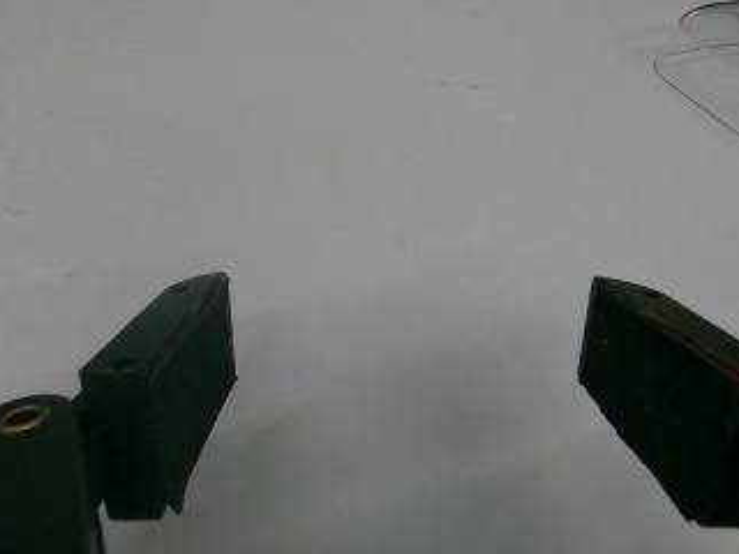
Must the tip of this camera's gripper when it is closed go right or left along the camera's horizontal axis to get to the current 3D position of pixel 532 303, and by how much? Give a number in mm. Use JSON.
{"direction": "right", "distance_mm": 52}

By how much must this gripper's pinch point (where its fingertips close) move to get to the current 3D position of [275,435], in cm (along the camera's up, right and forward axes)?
(-3.9, -3.4, 3.2)

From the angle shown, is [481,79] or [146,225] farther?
[481,79]

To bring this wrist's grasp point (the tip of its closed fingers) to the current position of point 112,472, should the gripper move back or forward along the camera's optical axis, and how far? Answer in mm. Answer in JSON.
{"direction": "back", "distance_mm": 46}

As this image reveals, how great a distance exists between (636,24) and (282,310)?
1.012 ft

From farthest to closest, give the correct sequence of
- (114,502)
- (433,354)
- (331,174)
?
(331,174), (433,354), (114,502)

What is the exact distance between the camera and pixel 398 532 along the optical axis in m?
0.134

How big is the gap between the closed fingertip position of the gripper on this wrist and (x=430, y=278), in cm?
7.5

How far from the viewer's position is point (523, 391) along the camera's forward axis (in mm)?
162

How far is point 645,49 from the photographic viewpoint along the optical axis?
0.304 metres

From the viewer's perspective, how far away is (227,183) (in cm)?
20.6

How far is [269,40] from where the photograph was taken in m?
0.280

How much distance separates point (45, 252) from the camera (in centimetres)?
17.0

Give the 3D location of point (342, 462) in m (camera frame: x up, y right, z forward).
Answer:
(-0.053, -0.008, 0.143)

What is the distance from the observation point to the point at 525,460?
0.488ft

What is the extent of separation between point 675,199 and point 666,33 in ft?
0.544

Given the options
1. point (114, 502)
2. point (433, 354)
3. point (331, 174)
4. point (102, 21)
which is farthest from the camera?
point (102, 21)

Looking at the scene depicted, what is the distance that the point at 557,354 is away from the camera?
0.172 meters

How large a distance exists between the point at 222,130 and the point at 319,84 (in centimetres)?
6.1

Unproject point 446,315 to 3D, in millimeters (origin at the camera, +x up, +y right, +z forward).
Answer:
(-13, 27, 178)

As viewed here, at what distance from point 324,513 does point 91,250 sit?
120 millimetres

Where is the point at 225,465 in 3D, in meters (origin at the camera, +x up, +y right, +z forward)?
(-0.052, -0.040, 0.138)

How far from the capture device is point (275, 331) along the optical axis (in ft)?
0.547

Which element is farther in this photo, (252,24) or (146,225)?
(252,24)

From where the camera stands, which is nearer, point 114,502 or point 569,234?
point 114,502

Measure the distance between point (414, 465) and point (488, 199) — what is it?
118 millimetres

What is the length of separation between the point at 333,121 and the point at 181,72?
8.5 centimetres
